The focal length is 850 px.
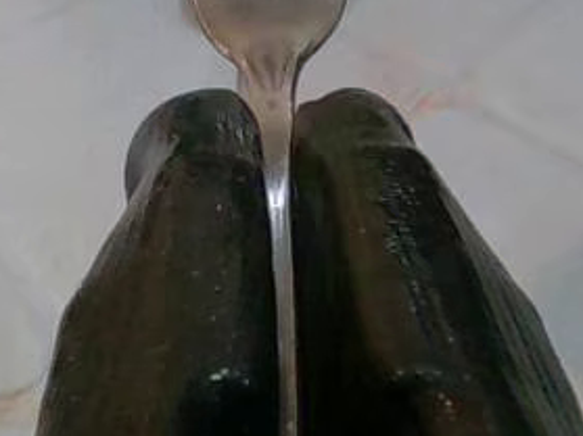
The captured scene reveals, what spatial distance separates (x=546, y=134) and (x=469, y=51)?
3.8 centimetres

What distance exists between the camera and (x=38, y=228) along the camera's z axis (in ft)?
0.570

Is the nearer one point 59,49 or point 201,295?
point 201,295

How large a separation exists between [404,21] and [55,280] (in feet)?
0.400

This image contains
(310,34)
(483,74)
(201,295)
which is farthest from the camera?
(483,74)

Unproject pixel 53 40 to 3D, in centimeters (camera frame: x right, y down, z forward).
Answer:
(-6.8, -5.0, 23.1)

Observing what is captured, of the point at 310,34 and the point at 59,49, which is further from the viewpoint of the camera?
the point at 59,49

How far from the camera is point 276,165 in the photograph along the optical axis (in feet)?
0.347

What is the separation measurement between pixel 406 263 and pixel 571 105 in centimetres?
14.6

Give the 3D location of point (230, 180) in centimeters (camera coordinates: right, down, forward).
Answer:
(-0.6, -0.3, 7.6)

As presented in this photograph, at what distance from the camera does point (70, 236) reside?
171 mm

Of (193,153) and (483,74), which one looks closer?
(193,153)

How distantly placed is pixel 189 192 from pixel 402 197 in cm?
1.8

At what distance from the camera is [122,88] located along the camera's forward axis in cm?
21.1

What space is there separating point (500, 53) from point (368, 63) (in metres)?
0.033

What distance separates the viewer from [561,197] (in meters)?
0.177

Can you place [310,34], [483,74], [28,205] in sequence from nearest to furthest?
[310,34]
[28,205]
[483,74]

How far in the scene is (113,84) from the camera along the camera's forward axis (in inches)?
8.39

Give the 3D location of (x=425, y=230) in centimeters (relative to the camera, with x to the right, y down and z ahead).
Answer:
(1.1, 0.1, 7.0)

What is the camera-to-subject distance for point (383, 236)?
0.070m

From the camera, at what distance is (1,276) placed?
0.538ft

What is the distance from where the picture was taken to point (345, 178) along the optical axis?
0.077 meters
